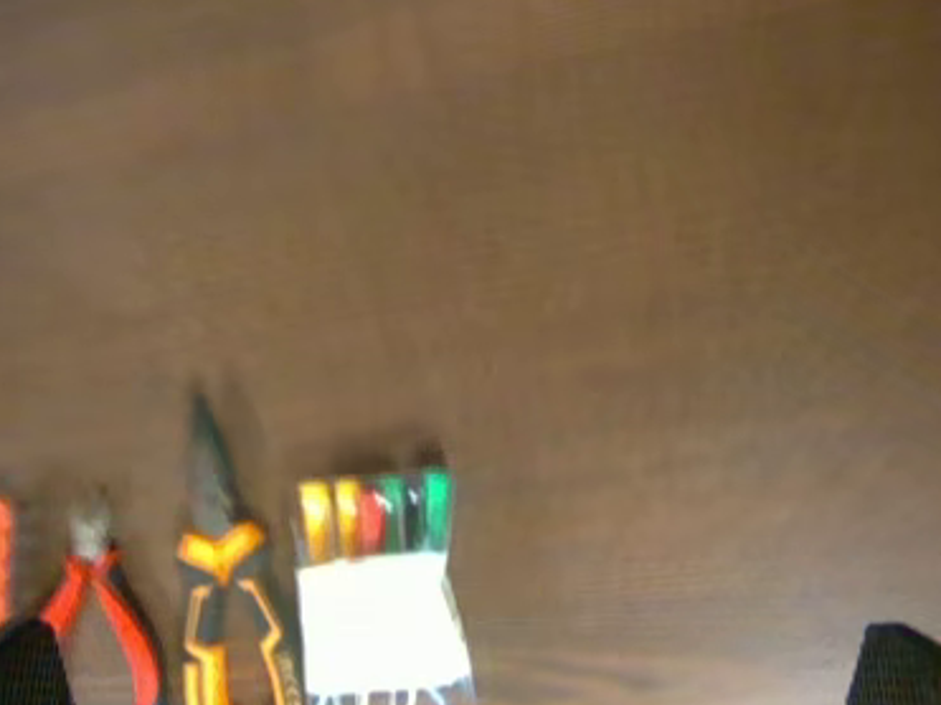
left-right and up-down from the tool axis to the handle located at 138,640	left 14 cm; down 20 cm
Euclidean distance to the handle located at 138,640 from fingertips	32 cm
